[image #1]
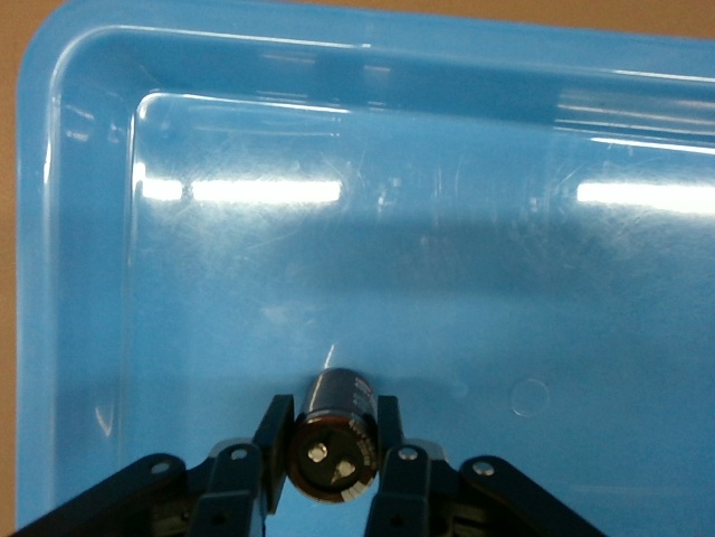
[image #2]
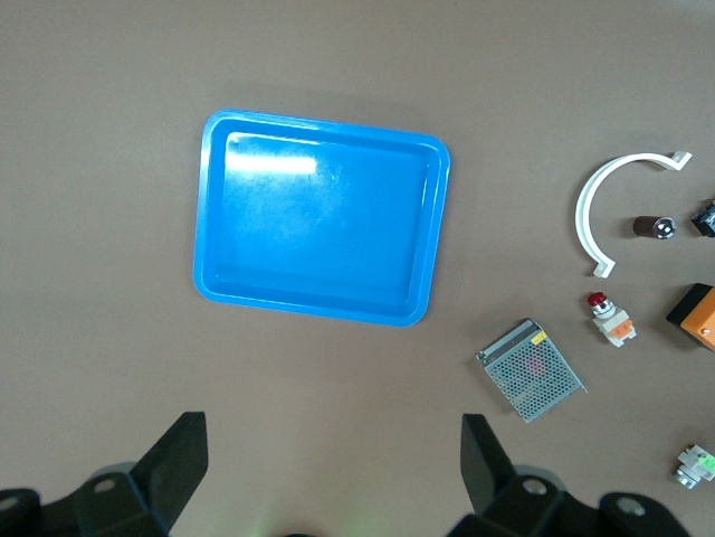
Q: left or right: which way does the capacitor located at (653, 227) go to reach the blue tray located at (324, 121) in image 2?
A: Left.
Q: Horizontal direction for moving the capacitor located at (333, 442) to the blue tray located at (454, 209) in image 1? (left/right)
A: Right.
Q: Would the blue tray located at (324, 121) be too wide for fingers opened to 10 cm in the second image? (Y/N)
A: Y.
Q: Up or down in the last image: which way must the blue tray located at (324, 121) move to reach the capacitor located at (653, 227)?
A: Down.
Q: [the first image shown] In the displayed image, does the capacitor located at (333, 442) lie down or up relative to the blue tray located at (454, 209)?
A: Down.
